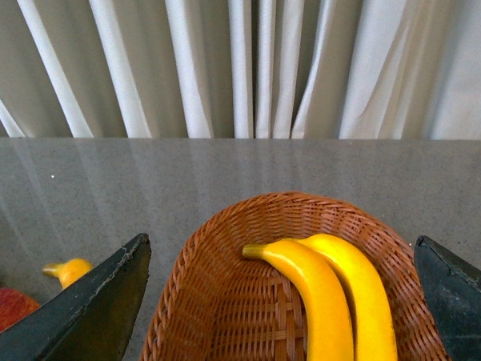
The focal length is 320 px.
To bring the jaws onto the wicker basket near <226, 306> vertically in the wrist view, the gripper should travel 21.2cm down.
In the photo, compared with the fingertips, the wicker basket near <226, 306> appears lower.
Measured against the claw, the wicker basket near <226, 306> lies left.
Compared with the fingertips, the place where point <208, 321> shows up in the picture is lower.
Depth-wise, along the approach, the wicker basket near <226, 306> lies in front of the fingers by 13.6cm.
